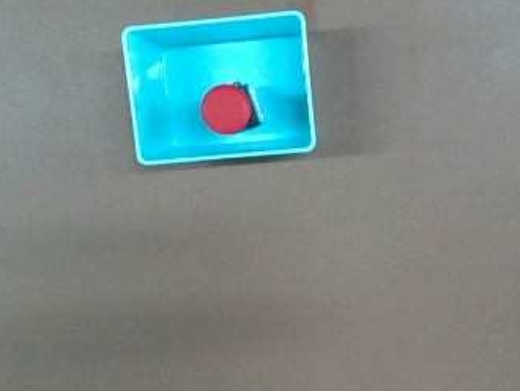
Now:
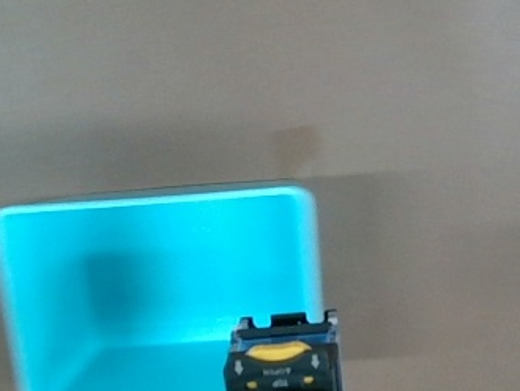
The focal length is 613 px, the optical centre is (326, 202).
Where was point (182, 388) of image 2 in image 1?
[230, 152]
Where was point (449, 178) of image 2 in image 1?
[401, 30]
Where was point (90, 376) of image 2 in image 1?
[172, 151]
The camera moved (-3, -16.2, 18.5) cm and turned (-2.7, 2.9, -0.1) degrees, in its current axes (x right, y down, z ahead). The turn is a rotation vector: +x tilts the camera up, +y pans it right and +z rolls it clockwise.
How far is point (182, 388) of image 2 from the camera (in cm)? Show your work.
Match in image 1: (230, 152)
Lens distortion: small
Without the rotation = (230, 152) rotated by (2.7, -2.9, 0.1) degrees = (197, 122)
Disparity in y = 122 - 388 = -266 px
Pixels from centre = 122 - 202 = -80 px
Depth = (focal length * move down - pixels from centre * move ahead) / disparity = (613 * (-16.2) - (-80) * 18.5) / (-266) = (-9930.6 - (-1480)) / (-266) = -8450.6 / (-266) = 31.8 cm
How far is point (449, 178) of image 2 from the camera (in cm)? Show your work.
Match in image 1: (401, 30)
Lens distortion: small
Without the rotation = (401, 30) rotated by (2.7, -2.9, 0.1) degrees = (371, -1)
Disparity in y = -1 - 178 = -179 px
Pixels from centre = -1 - 202 = -203 px
Depth = (focal length * move down - pixels from centre * move ahead) / disparity = (613 * (-16.2) - (-203) * 18.5) / (-179) = (-9930.6 - (-3755.5)) / (-179) = -6175.1 / (-179) = 34.5 cm
